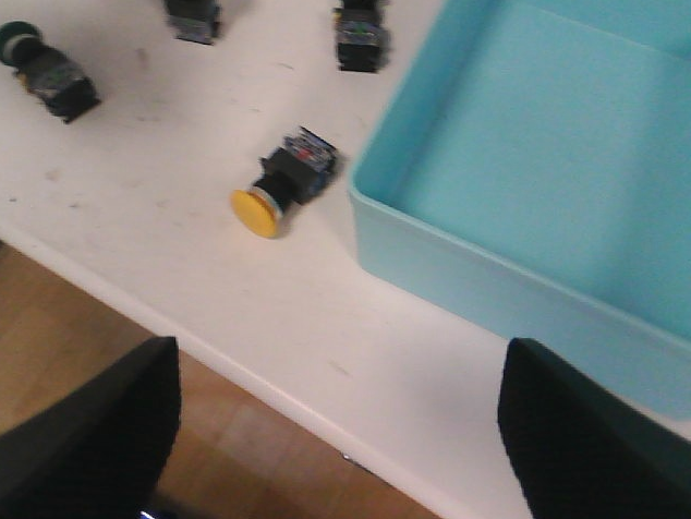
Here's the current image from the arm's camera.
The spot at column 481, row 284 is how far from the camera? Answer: 28.9 cm
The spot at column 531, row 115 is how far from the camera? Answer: 41.9 cm
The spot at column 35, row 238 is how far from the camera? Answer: 35.6 cm
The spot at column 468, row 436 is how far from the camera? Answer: 32.3 cm
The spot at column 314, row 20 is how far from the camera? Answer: 45.7 cm
